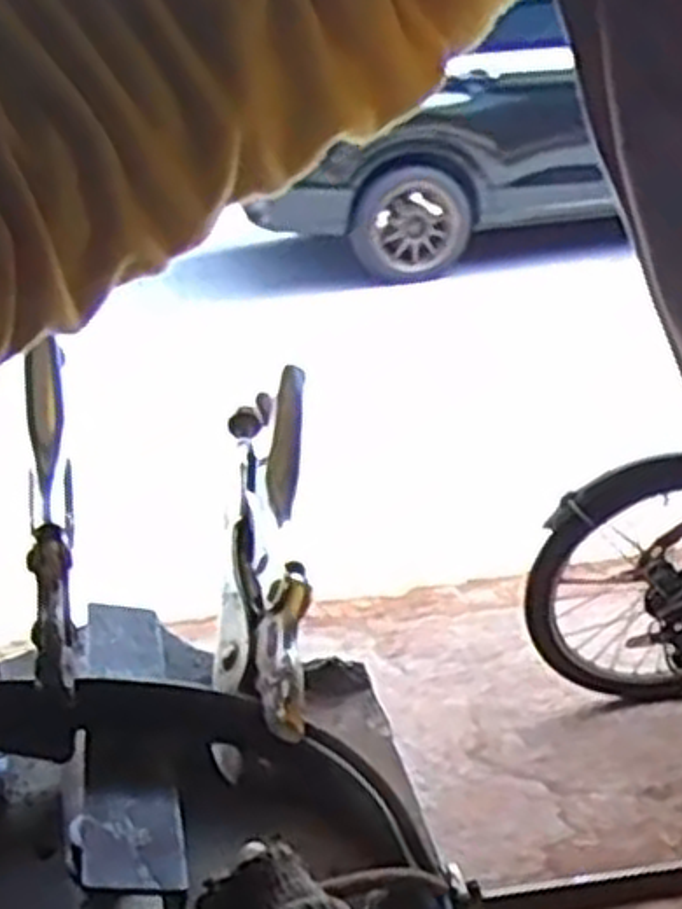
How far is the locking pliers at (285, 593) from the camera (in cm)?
39.6
